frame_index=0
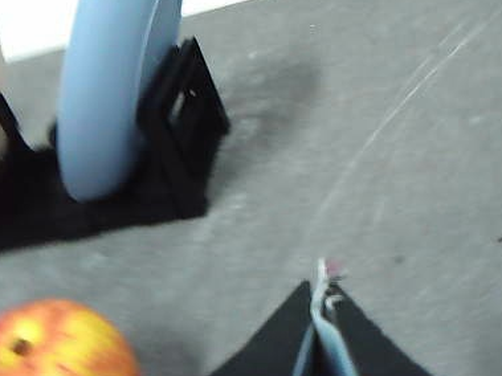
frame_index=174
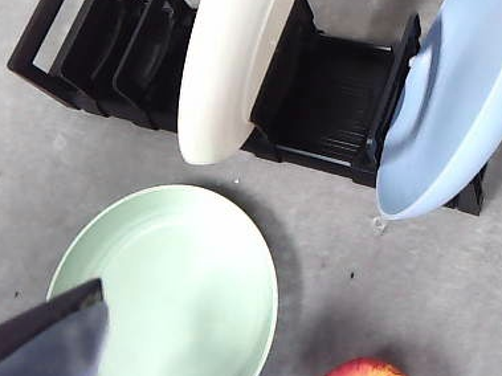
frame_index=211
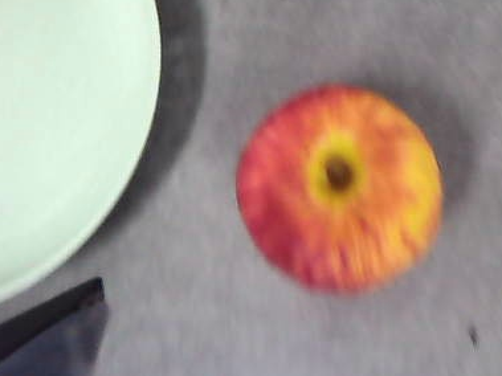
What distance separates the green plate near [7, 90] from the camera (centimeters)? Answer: About 29.2 cm
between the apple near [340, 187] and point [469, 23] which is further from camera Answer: Point [469, 23]
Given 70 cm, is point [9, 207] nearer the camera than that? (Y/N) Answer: Y
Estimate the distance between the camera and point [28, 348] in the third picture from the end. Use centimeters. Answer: About 24.8 cm
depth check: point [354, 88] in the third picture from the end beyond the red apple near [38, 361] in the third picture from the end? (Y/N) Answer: Y
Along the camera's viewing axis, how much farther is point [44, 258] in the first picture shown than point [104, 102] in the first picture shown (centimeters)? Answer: About 9.1 cm
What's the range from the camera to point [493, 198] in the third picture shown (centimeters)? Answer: About 23.6 cm
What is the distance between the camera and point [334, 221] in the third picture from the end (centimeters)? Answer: About 34.7 cm
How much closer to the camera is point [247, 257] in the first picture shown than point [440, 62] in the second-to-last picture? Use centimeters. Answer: 8.7 cm
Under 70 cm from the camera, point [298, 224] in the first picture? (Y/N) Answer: Y
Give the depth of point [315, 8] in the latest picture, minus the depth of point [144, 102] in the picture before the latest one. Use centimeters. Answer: -25.4 cm
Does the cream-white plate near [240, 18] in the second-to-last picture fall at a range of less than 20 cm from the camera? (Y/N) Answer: N
